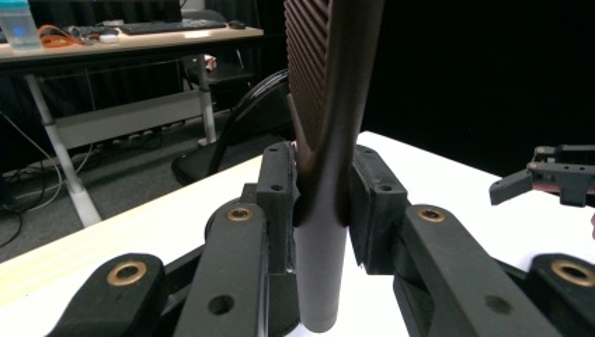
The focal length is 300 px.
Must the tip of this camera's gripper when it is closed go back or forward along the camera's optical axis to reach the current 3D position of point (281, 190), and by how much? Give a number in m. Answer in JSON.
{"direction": "back", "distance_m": 0.028}

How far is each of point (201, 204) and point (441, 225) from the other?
1.412 ft

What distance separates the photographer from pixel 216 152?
26.89 inches

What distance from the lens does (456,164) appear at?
1.801 feet

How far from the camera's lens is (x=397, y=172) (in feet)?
1.710

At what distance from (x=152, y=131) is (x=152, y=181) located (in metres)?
0.604

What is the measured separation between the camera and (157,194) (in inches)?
59.21

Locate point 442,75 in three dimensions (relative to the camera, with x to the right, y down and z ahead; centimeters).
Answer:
(54.5, -34.6, 112.4)

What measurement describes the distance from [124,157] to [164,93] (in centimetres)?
49.3

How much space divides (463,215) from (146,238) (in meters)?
0.420

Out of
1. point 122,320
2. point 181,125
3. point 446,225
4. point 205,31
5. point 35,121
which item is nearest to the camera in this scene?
point 122,320

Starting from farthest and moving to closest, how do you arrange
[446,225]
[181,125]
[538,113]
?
[181,125]
[538,113]
[446,225]

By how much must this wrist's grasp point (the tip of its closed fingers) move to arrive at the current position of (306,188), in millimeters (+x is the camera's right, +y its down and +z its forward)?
(-8, -1, -22)

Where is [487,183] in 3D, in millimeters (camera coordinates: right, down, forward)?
(315, 25, 497)

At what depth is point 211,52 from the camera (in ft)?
3.671

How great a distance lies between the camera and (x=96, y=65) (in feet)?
2.869

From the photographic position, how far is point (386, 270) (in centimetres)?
8.9

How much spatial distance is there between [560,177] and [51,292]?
0.494m

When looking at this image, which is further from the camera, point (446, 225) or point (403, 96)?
point (403, 96)

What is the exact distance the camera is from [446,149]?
119.3 centimetres

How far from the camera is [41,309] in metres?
0.285

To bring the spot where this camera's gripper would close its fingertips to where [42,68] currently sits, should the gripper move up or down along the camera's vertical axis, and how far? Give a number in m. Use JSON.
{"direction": "up", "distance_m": 0.273}

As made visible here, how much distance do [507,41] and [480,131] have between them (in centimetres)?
29.6

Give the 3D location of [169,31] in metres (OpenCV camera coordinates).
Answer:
(-0.530, -0.569, 1.259)

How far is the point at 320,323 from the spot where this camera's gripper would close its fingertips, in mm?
70

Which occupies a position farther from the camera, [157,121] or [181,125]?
[181,125]
